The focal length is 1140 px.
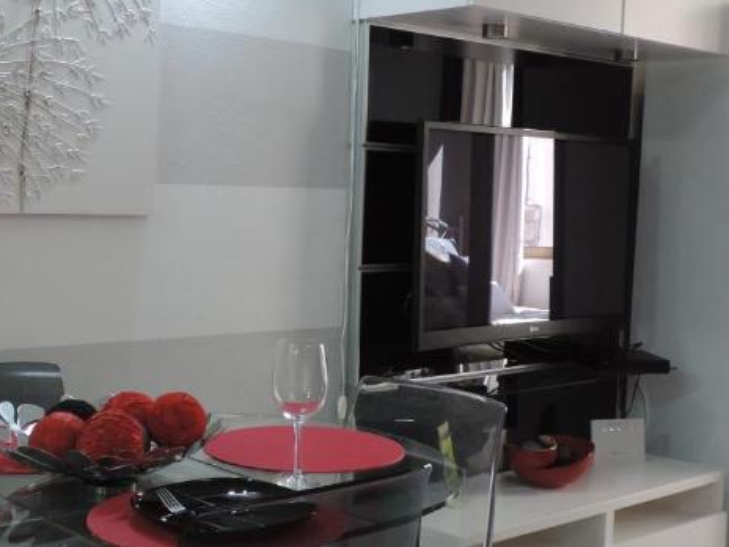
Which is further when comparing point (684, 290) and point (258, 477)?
point (684, 290)

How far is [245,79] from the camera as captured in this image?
9.92 ft

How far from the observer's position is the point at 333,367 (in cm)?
328

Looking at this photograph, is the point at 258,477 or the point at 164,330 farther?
the point at 164,330

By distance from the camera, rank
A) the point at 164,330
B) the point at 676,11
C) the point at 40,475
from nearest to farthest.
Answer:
the point at 40,475, the point at 164,330, the point at 676,11

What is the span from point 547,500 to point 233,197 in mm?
1219

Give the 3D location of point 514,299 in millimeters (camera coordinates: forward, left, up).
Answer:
(3556, -461, -81)

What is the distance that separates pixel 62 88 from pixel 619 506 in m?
1.93

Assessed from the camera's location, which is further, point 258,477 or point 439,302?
point 439,302

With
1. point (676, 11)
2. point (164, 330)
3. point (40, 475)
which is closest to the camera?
point (40, 475)

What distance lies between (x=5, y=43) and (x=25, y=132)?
0.66 ft

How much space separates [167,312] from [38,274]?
37 centimetres

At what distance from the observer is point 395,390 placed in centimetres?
260

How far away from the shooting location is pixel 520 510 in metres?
3.12

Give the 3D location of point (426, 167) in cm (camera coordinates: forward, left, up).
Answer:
(320, -17, 29)

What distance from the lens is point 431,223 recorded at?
326cm

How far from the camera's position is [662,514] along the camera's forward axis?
3.66 m

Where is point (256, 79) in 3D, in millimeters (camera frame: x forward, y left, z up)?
(3047, 288, 516)

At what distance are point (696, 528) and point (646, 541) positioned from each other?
0.26m

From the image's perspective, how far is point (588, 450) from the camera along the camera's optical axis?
3477mm

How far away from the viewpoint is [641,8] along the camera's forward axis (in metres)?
3.39

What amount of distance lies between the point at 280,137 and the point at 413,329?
0.66 meters

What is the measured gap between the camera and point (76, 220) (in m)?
2.72
